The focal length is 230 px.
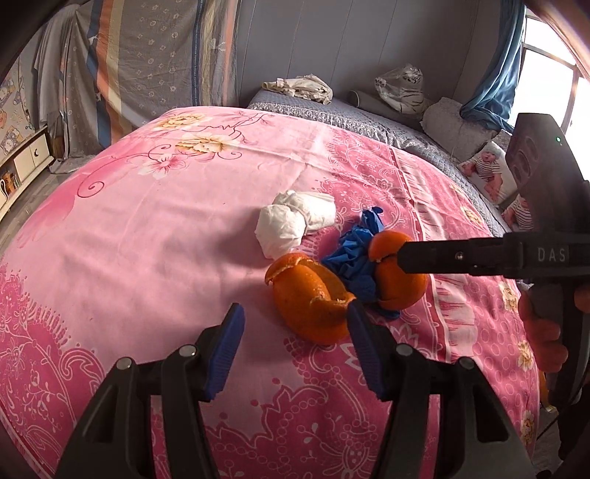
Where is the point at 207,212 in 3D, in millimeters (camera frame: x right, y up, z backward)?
(-80, 35, -192)

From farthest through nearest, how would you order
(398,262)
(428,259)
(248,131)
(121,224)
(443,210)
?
(248,131) > (443,210) > (121,224) > (398,262) > (428,259)

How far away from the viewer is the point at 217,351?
0.078 m

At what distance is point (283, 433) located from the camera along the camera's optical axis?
0.295 ft

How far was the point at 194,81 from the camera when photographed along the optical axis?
111.1cm

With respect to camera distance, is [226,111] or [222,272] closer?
[222,272]

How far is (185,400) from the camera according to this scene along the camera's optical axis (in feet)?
0.167

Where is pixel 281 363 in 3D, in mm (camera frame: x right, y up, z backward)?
(-8, -66, -121)

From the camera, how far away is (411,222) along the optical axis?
243 mm

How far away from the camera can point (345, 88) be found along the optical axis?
165.5 centimetres

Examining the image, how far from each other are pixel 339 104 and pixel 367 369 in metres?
1.797

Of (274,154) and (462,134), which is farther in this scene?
(462,134)

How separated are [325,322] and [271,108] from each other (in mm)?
1185

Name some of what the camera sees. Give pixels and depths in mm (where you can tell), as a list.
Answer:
- covered wardrobe (155, 55)
- white crumpled tissue (291, 221): 163 mm
- blue glove (354, 258): 157 mm
- grey quilted sofa (387, 122)
- pink bedspread (148, 228): 165 mm
- plush tiger (406, 88): 1438 mm

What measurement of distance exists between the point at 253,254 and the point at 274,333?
0.212ft

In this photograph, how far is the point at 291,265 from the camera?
13.4 cm

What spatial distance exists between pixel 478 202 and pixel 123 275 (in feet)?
3.798

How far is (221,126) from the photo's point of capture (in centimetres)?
33.5
